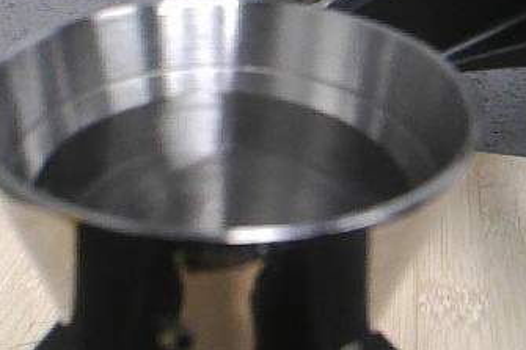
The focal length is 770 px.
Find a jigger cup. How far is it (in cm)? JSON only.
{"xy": [222, 171], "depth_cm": 10.1}
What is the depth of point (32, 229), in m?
0.066
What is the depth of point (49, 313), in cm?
23.4
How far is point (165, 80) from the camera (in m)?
0.105
